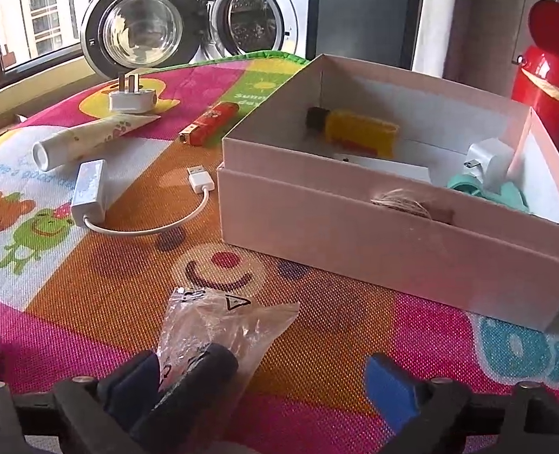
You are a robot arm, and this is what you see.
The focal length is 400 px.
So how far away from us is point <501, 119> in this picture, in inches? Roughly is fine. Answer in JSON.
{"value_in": 12}
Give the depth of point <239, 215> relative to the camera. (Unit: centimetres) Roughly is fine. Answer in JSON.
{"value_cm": 22}
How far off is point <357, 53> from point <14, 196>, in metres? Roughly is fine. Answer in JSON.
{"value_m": 1.20}
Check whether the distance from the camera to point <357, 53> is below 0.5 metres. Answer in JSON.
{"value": false}
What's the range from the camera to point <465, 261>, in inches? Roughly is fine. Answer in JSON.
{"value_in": 7}
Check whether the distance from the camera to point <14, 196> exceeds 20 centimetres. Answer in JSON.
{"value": true}
